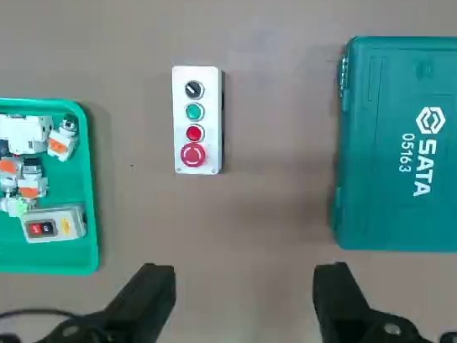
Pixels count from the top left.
Which vertical edge of the picture, right or left, is nearest to the SATA case located at column 424, row 143? right
For the slowest grab of the SATA case located at column 424, row 143, should the gripper parked at the left or right edge of the picture be used? left
